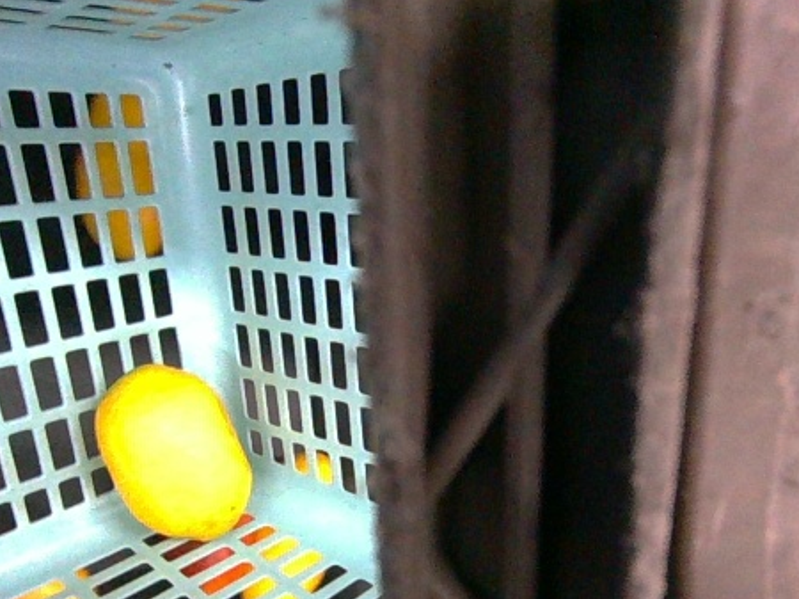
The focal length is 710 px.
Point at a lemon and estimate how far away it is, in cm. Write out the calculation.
Position in the image: (176, 452)
Endpoints: (134, 370), (213, 537)
Size in the image = sqrt((213 - 134)**2 + (537 - 370)**2) = 185 px
Physical size ~ 8.0 cm
Distance from the camera = focal length * physical size / size in the image = 710 * 8.0 / 185 = 30.7 cm
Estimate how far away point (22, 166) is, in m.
0.260
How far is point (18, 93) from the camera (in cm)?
25.5
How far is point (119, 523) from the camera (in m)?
0.320
